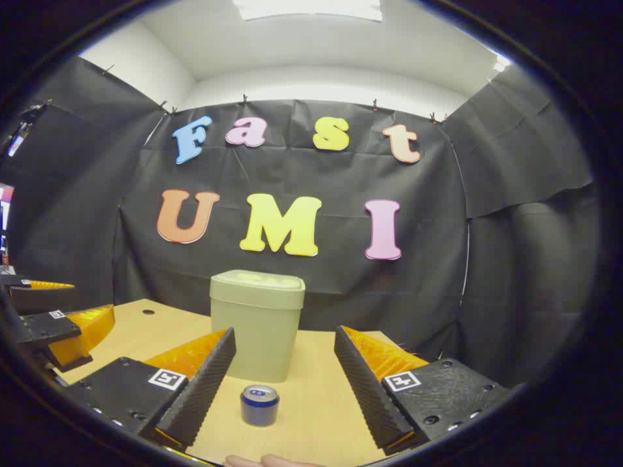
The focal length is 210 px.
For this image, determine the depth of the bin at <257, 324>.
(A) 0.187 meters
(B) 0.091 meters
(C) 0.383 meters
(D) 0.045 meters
C
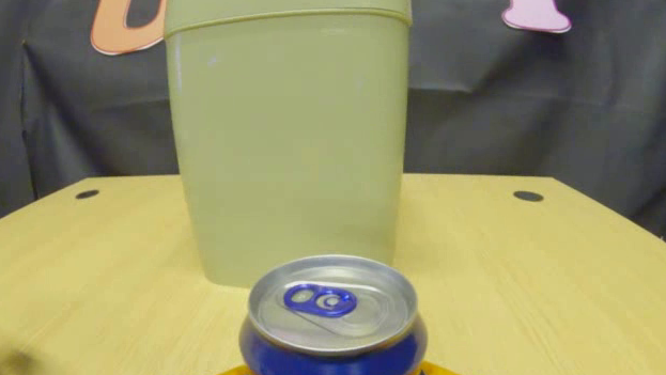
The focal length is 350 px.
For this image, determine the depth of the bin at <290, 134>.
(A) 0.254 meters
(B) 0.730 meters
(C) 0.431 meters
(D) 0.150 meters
A
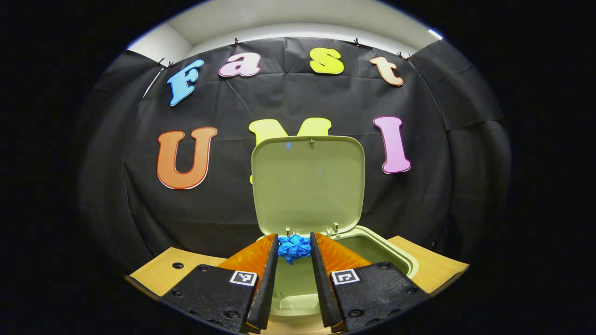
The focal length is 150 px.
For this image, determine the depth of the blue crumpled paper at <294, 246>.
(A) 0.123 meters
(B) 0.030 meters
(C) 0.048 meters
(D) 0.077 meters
A
